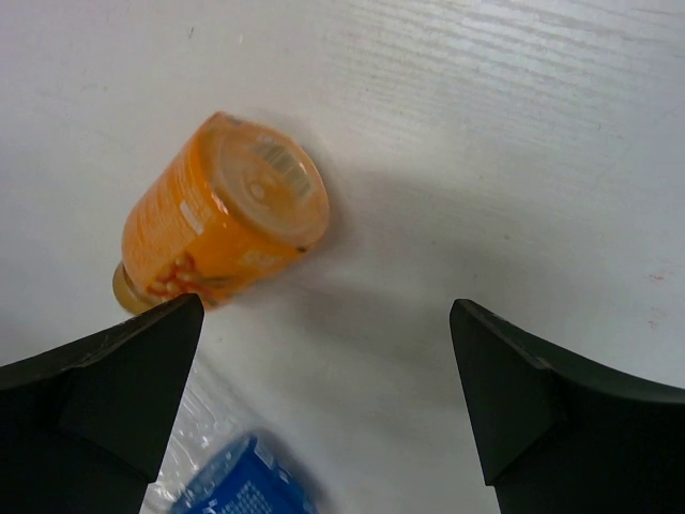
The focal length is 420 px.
hand lateral shift for the orange labelled bottle:
left: 3.1 cm
the orange labelled bottle ahead of fingertips along the gripper's pointing direction:
2.5 cm
